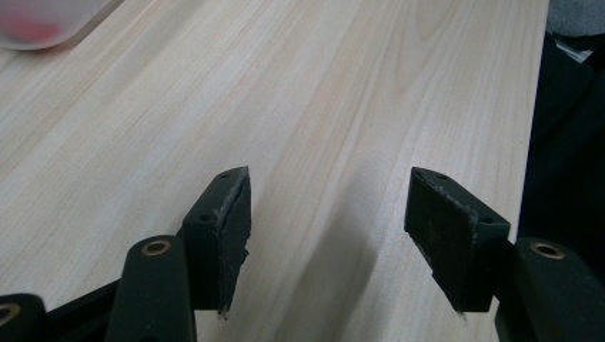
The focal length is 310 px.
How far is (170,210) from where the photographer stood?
0.380 ft

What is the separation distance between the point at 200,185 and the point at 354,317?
0.076 m

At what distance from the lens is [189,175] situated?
0.122m

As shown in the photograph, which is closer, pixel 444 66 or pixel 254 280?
pixel 254 280

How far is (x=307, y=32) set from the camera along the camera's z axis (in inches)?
6.17

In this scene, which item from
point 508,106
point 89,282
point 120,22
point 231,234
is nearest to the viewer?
point 231,234

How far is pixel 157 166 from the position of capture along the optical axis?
0.121 meters

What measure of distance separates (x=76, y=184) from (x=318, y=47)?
0.121 metres

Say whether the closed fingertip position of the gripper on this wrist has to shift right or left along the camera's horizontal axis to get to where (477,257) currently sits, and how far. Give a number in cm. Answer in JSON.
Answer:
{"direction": "right", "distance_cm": 2.9}

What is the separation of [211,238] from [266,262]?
0.172ft

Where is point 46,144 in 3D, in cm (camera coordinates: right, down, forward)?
(-9.7, -1.0, 11.6)

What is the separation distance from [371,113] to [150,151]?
9.8 centimetres

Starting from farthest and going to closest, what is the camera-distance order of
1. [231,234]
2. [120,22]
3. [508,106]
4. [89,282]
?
[508,106] → [120,22] → [89,282] → [231,234]

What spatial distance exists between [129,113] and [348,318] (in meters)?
0.118

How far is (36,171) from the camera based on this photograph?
113mm

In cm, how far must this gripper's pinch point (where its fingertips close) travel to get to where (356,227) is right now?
2.3

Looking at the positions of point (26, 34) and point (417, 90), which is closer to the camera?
point (26, 34)

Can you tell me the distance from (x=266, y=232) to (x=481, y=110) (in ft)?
0.410

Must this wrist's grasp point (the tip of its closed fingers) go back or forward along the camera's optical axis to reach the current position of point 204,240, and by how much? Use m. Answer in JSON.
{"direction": "back", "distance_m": 0.047}

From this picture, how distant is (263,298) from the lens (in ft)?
0.363

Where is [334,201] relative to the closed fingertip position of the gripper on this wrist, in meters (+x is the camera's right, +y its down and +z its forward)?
(0.004, 0.005, 0.014)

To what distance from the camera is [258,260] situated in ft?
0.378

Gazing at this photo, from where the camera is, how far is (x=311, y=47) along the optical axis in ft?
0.504

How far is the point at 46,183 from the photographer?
0.367ft

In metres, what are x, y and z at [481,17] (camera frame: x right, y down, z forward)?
(0.106, -0.091, 0.182)

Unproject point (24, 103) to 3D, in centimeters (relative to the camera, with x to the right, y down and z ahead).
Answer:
(-10.9, -2.7, 12.0)
